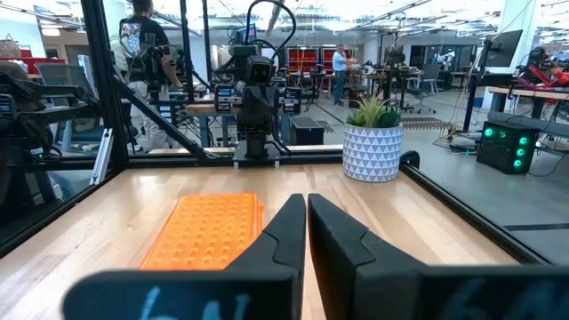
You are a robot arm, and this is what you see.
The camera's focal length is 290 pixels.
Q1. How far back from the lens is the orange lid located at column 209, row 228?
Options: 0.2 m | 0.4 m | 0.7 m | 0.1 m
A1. 0.4 m

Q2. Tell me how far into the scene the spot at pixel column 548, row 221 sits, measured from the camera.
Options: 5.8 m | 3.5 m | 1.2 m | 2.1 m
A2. 2.1 m

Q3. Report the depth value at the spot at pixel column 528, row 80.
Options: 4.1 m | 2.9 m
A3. 2.9 m

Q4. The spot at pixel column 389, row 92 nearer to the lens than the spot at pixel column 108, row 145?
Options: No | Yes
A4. No

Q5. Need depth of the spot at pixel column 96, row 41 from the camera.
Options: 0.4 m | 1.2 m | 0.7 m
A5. 0.7 m

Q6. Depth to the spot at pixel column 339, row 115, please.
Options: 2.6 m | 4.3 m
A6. 4.3 m

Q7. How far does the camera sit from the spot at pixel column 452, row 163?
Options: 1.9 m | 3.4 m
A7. 3.4 m

